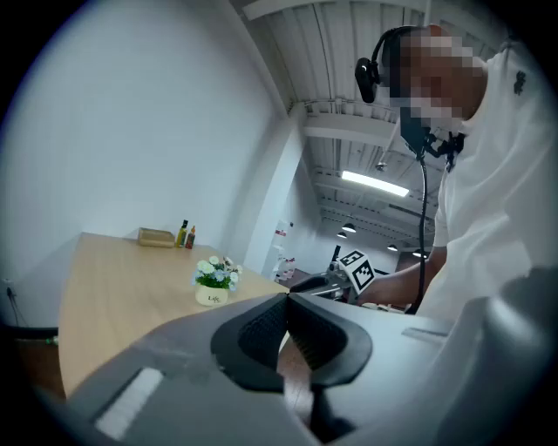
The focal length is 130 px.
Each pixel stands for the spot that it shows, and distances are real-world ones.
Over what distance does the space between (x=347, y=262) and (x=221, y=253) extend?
1.062 metres

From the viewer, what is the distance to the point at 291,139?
1.400 m

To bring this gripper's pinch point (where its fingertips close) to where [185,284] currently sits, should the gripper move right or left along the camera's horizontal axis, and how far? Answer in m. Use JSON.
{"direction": "left", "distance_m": 0.422}

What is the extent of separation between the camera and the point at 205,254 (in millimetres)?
892

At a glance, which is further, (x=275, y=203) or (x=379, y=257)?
(x=379, y=257)

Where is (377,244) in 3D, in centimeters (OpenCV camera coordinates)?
(297.7, 63.4, 351.3)

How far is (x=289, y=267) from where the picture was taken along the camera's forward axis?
259.6 centimetres

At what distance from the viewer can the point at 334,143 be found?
2.014 m

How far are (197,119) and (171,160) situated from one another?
1.188 feet

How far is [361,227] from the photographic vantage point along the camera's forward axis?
3764 millimetres

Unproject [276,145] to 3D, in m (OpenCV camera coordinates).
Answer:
(-0.052, -0.907, 1.398)

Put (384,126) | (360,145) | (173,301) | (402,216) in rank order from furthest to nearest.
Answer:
(402,216) → (360,145) → (384,126) → (173,301)

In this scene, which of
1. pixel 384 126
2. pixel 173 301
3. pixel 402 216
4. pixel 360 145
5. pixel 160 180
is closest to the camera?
pixel 173 301

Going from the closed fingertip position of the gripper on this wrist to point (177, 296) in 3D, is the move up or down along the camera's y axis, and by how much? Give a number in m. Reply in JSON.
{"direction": "down", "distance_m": 0.215}

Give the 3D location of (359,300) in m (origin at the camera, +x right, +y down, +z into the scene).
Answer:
(0.200, 0.197, 0.279)

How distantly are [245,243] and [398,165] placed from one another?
2.738m

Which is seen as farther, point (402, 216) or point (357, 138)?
point (402, 216)

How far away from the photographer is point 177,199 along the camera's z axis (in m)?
0.803

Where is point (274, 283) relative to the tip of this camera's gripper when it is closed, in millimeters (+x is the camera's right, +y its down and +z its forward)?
(-55, 346, 723)

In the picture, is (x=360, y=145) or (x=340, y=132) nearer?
(x=340, y=132)

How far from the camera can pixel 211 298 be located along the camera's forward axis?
0.422 meters

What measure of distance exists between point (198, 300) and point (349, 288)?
0.506 metres

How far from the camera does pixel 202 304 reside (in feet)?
1.315

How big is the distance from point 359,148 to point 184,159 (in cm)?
244.8

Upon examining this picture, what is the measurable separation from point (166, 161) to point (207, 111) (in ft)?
1.621

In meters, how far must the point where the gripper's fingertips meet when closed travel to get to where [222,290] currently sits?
0.449

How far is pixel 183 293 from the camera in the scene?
1.327 ft
